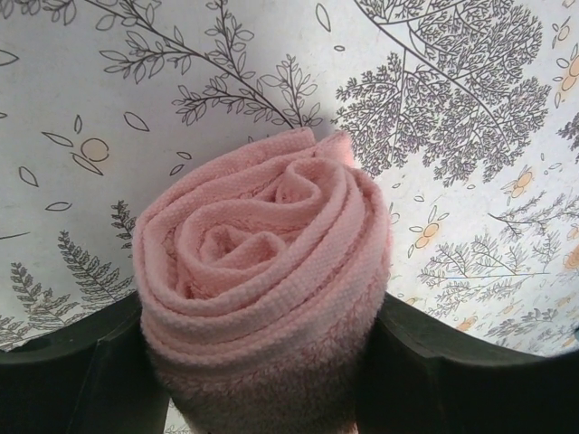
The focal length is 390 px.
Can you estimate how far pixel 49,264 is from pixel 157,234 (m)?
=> roughly 0.044 metres
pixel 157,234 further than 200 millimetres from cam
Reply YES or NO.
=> NO
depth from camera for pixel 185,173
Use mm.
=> roughly 124 millimetres
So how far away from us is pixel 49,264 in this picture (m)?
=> roughly 0.121 metres
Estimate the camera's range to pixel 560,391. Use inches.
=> roughly 1.6 inches
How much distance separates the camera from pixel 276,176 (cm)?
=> roughly 12.2 centimetres
